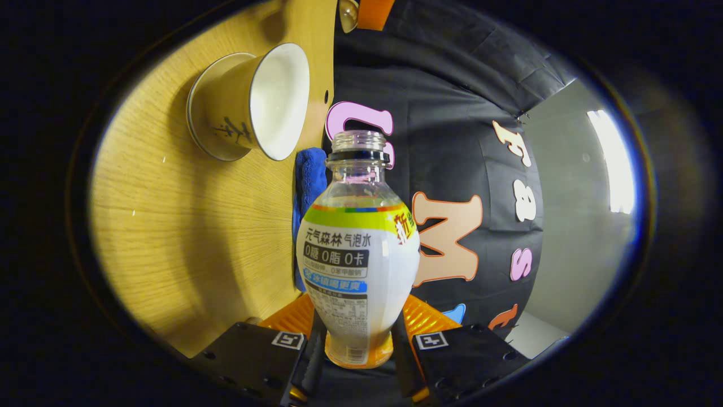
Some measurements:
Camera distance of the spot at x=349, y=325?
(1) 4.1 cm (2) 7.3 cm
Answer: 2
Give the 3D distance separating the spot at x=471, y=203 and the spot at x=343, y=321.
(1) 145.1 cm (2) 80.3 cm
Answer: 2
Camera-wise, the spot at x=360, y=295 or the spot at x=466, y=143, which is closer?
(1) the spot at x=360, y=295 (2) the spot at x=466, y=143
Answer: 1
Distance from camera: which is greater, the spot at x=471, y=203 or the spot at x=284, y=328?
(1) the spot at x=471, y=203 (2) the spot at x=284, y=328
Answer: 1
